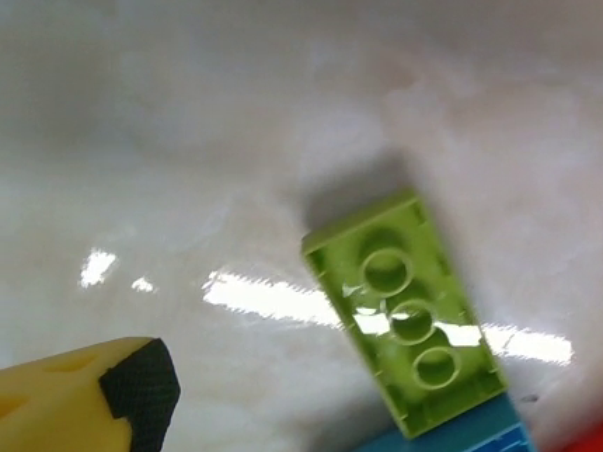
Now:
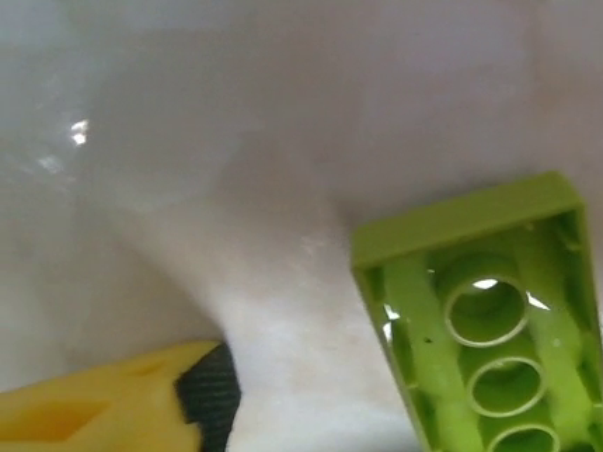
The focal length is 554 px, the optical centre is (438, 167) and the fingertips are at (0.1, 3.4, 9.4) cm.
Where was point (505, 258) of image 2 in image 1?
[388, 237]
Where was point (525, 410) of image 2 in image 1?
[429, 337]
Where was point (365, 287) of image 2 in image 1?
[313, 266]
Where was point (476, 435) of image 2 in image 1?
[408, 367]
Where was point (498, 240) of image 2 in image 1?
[381, 227]
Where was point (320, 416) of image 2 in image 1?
[308, 375]
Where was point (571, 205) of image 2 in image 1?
[415, 199]
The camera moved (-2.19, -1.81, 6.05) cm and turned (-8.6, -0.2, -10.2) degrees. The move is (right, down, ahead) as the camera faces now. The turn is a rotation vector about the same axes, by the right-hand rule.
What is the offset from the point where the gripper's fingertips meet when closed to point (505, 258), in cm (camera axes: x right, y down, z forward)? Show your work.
Match in image 1: (388, 237)
Lens distortion: small
Corrected for the turn = (388, 237) rotated by (8.6, 0.2, 10.2) degrees = (386, 144)
Parallax in x = 386 - 505 = -119 px
Pixels from centre = 386 - 438 = -52 px
Depth = (focal length × move right - pixels from centre × move ahead) / parallax = (554 × (-2.19) - (-52) × 6.05) / (-119) = (-1213.26 - (-314.6)) / (-119) = -898.66 / (-119) = 7.6 cm
Right of the camera = (x - centre x) × depth / focal length = (505 - 438) × 7.6 / 554 = 0.9 cm
Down from the camera = (y - centre y) × depth / focal length = (258 - 167) × 7.6 / 554 = 1.2 cm
From the fingertips = (right, down, depth) - fingertips = (0.9, 1.2, 7.6) - (0.1, 3.4, 9.4) = (0.8, -2.2, -1.8) cm
Would closing now pinch that exact spot? no
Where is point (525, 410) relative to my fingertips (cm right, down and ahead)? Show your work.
Match in image 1: (429, 337)
Lens distortion: small
Corrected for the turn = (429, 337) rotated by (8.6, 0.2, 10.2) degrees = (409, 246)
Parallax in y = 246 - 410 = -164 px
Pixels from centre = 246 - 167 = 79 px
Depth = (focal length × move down - pixels from centre × move ahead) / parallax = (554 × (-1.81) - 79 × 6.05) / (-164) = (-1002.74 - 477.95) / (-164) = -1480.69 / (-164) = 9.0 cm
Right of the camera = (x - centre x) × depth / focal length = (525 - 438) × 9.0 / 554 = 1.4 cm
Down from the camera = (y - centre y) × depth / focal length = (410 - 167) × 9.0 / 554 = 3.9 cm
From the fingertips = (right, down, depth) - fingertips = (1.4, 3.9, 9.0) - (0.1, 3.4, 9.4) = (1.3, 0.5, -0.4) cm
Would closing now pinch that exact spot? yes
